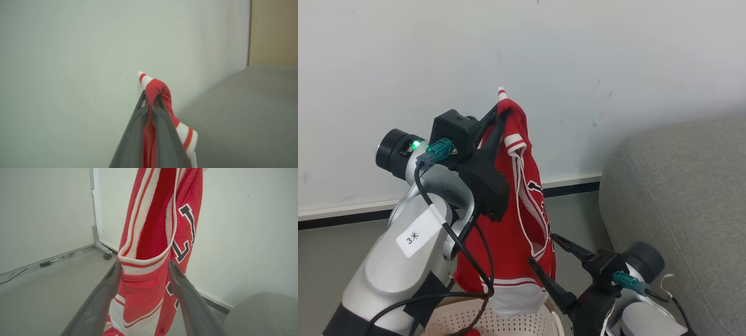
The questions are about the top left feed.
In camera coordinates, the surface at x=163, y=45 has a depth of 65.2 cm.
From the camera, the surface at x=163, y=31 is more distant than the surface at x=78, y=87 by 16.7 cm.
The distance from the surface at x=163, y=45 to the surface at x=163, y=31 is 7.6 cm.
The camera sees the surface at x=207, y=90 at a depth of 95.6 cm.
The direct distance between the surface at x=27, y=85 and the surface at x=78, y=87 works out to 16.0 cm.
